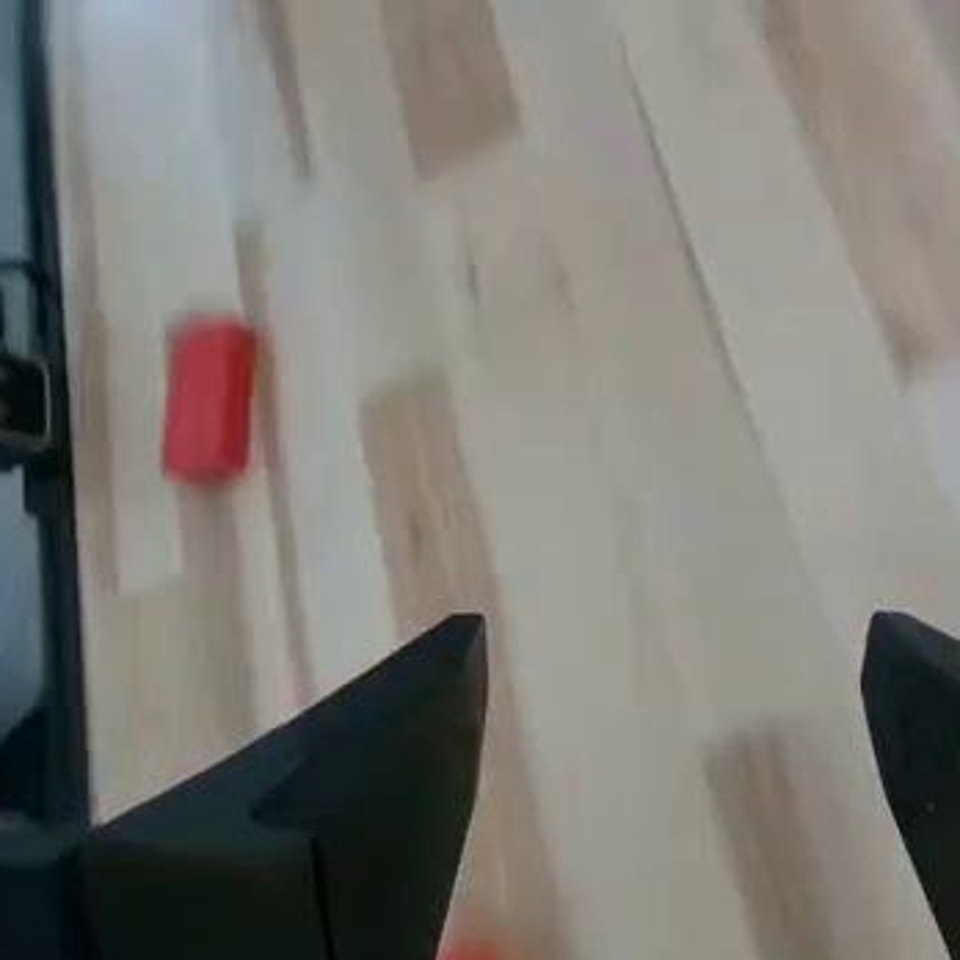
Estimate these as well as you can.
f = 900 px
How long is the red block at its longest point? (Unit: cm)
6.6cm
